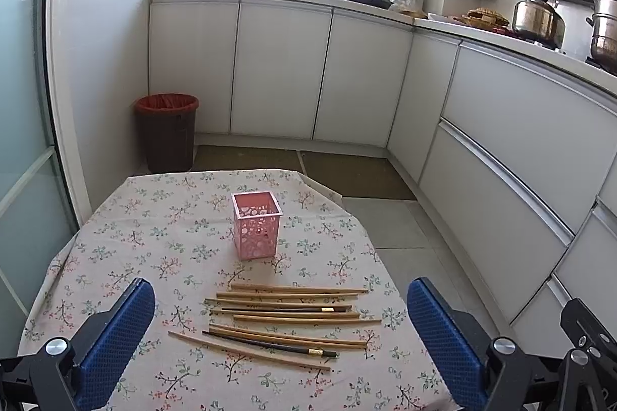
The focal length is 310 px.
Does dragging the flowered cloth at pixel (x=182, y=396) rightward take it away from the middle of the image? no
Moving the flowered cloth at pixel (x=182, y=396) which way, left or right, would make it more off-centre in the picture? left
